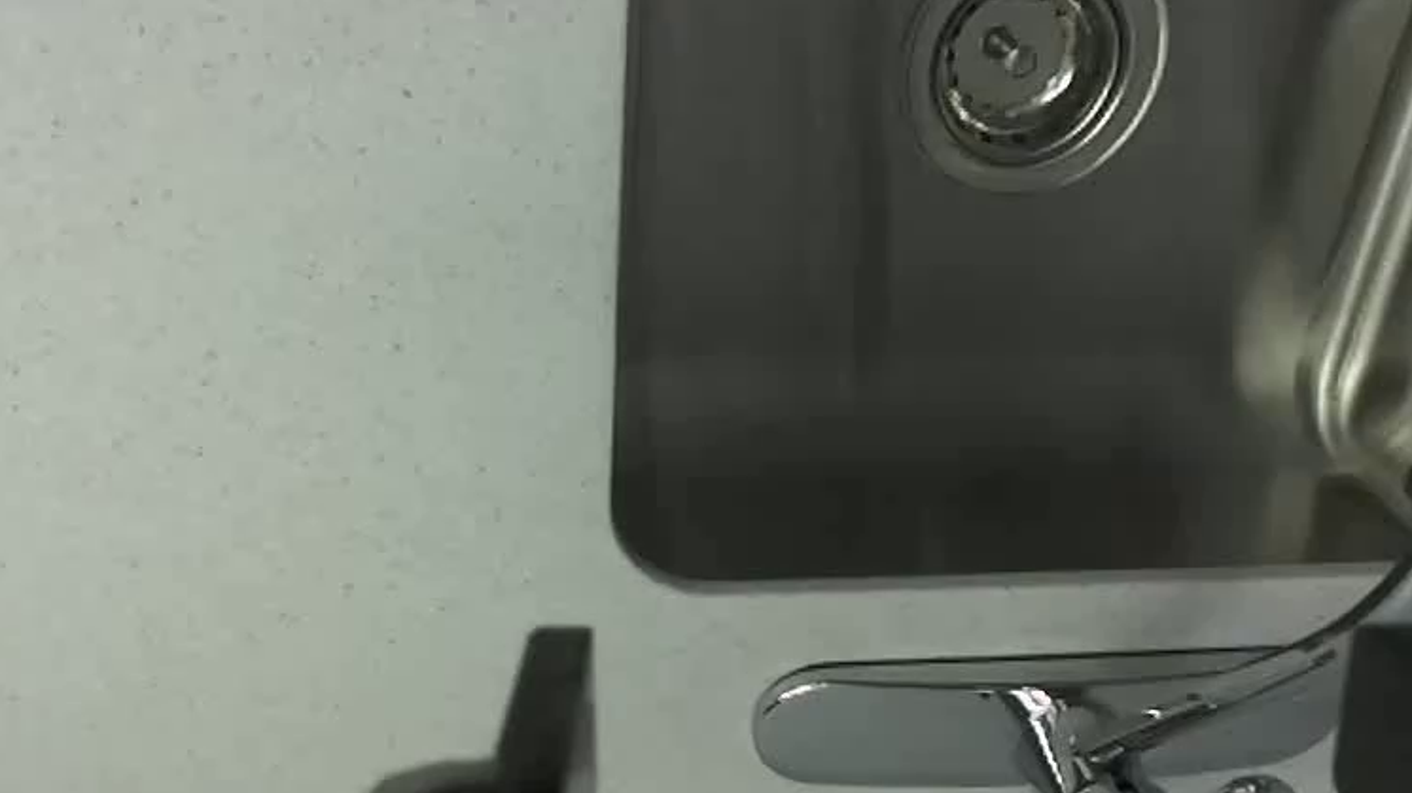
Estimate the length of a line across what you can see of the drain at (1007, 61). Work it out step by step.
Real size ≈ 11.2 cm
Edges: (911, 61), (1163, 61)
Apparent size = 1163 - 911 = 252 px
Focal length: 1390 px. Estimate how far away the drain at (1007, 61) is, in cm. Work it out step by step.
Depth = focal length × real size / apparent size = 1390 × 11.2 / 252 = 61.8 cm
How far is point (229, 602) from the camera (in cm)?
51.4
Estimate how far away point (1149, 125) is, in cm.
61.4
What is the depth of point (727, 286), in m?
0.623
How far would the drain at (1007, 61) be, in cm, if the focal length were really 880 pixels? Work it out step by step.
Depth = focal length × real size / apparent size = 880 × 11.2 / 252 = 39.1 cm
